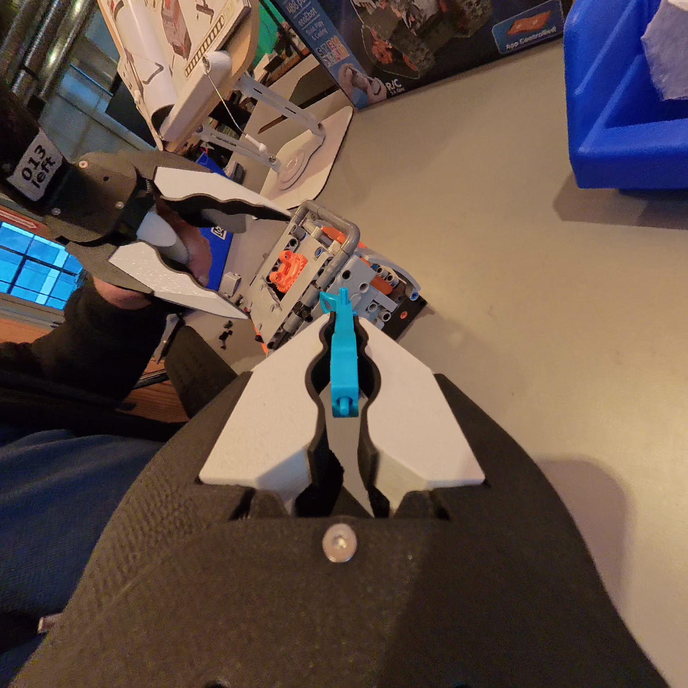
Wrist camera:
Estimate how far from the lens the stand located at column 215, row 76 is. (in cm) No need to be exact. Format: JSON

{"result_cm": 32}

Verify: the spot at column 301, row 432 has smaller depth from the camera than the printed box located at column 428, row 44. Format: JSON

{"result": true}

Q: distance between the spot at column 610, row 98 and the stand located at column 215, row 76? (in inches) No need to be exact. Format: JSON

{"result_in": 15}

